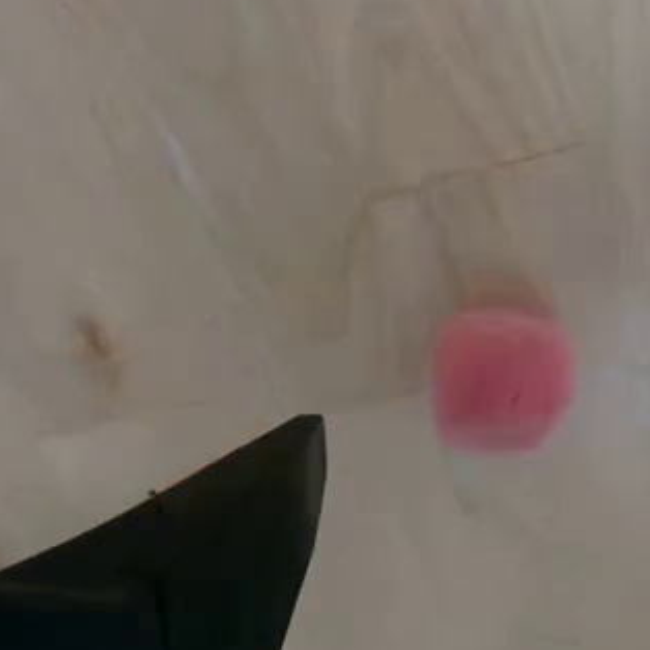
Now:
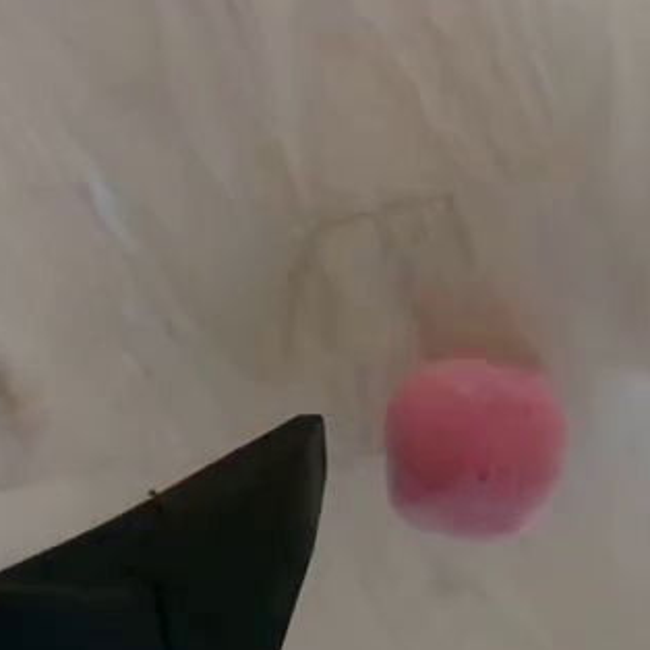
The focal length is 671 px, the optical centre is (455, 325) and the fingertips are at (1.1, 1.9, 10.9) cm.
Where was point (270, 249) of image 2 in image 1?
[330, 217]
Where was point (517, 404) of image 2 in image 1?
[534, 346]
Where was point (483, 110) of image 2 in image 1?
[509, 101]
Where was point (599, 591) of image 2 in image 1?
[598, 508]
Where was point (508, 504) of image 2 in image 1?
[527, 430]
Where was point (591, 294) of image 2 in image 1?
[595, 253]
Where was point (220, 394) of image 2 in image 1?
[285, 342]
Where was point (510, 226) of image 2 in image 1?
[530, 197]
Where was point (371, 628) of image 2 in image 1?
[407, 539]
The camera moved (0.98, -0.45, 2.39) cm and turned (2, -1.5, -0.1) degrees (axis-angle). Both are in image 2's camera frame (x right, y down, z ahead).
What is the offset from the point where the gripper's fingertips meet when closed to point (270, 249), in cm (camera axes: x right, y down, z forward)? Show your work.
Same point in image 1: (330, 217)
Lens distortion: small
With the camera's turn undone = (330, 217) rotated by (-2, 1.5, 0.1) degrees = (349, 241)
Disparity in x = 349 − 270 = 79 px
Pixels from centre = 349 − 455 = -106 px
Depth = (focal length × move right − pixels from centre × move ahead) ÷ disparity = (671 × 0.98 − (-106) × 2.39) ÷ 79 = (657.58 − (-253.34)) ÷ 79 = 910.92 ÷ 79 = 11.5 cm
Right of the camera = (x − centre x) × depth ÷ focal length = (270 − 455) × 11.5 ÷ 671 = -3.2 cm
Down from the camera = (y − centre y) × depth ÷ focal length = (249 − 325) × 11.5 ÷ 671 = -1.3 cm
From the fingertips = (right, down, depth) − fingertips = (-3.2, -1.3, 11.5) − (1.1, 1.9, 10.9) = (-4.3, -3.2, 0.6) cm
If I closed now, would that point be between the fingertips? no
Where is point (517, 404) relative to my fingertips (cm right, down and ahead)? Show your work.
Same point in image 1: (534, 346)
Lens distortion: small
With the camera's turn undone = (534, 346) rotated by (-2, 1.5, 0.1) degrees = (552, 370)
Disparity in x = 552 − 517 = 35 px
Pixels from centre = 552 − 455 = 97 px
Depth = (focal length × move right − pixels from centre × move ahead) ÷ disparity = (671 × 0.98 − 97 × 2.39) ÷ 35 = (657.58 − 231.83) ÷ 35 = 425.75 ÷ 35 = 12.2 cm
Right of the camera = (x − centre x) × depth ÷ focal length = (517 − 455) × 12.2 ÷ 671 = 1.1 cm
Down from the camera = (y − centre y) × depth ÷ focal length = (404 − 325) × 12.2 ÷ 671 = 1.4 cm
From the fingertips = (right, down, depth) − fingertips = (1.1, 1.4, 12.2) − (1.1, 1.9, 10.9) = (0.0, -0.5, 1.3) cm
If I closed now, would that point be between the fingertips? maybe
